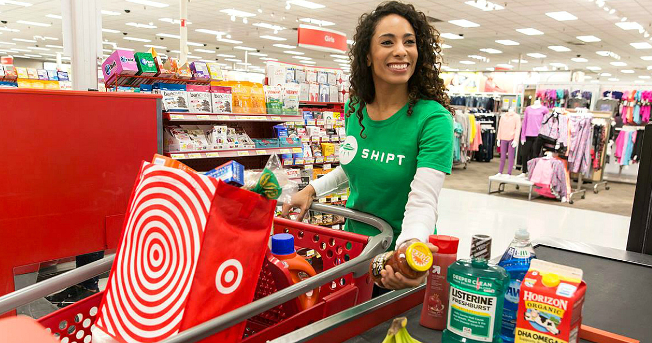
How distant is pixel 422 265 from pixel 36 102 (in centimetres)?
244

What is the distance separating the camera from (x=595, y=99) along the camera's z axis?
1049 centimetres

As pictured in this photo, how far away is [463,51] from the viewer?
2012cm

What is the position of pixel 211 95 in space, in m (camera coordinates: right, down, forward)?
(-0.94, -0.62, 3.83)

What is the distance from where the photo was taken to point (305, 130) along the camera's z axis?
5.07m

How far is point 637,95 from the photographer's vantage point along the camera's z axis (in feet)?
32.7

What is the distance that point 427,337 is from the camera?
1033 millimetres

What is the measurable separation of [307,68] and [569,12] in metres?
9.56

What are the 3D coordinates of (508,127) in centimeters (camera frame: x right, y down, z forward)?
(386, -94, 992)

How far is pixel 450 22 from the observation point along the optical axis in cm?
1390

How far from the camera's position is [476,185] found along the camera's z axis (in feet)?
31.7

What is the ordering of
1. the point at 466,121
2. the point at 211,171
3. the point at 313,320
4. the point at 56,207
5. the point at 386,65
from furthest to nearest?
the point at 466,121 → the point at 56,207 → the point at 386,65 → the point at 313,320 → the point at 211,171

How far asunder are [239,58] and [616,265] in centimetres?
2619

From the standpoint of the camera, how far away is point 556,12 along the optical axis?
39.3ft

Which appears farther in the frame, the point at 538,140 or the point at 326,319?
the point at 538,140

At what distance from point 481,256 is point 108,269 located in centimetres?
93

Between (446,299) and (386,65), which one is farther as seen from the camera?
(386,65)

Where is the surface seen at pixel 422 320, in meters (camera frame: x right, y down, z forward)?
(0.22, 0.34, 1.09)

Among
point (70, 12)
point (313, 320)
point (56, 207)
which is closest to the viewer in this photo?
point (313, 320)

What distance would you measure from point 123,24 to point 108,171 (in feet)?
50.9

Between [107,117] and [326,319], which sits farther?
[107,117]

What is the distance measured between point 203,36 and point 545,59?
604 inches

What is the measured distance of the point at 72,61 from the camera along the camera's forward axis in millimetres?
3555
